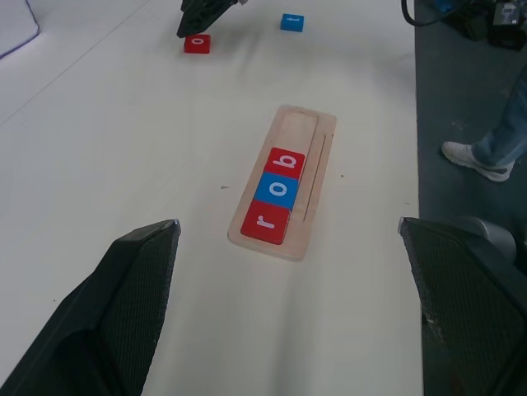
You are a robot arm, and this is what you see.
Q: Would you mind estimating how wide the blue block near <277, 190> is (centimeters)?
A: About 3.4cm.
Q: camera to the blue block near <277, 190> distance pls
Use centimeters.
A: 28.3cm or so.
